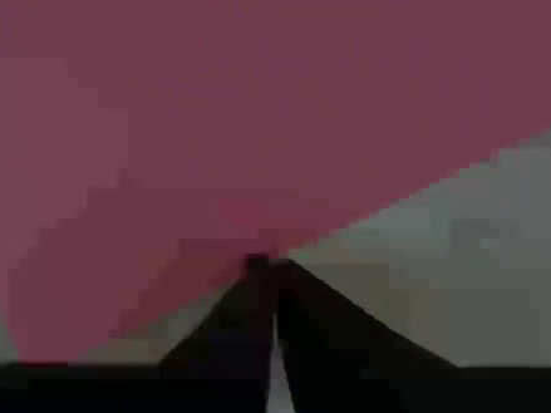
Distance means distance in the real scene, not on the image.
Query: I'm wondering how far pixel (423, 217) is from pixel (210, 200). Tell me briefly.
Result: About 56 mm, straight-line.
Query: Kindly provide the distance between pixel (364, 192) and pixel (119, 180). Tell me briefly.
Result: Roughly 64 mm in a straight line.
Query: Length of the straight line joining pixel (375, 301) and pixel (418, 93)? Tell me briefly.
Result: Just about 56 mm.
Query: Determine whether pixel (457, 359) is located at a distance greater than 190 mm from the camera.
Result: nope
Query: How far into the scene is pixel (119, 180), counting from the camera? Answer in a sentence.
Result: The depth is 101 mm.
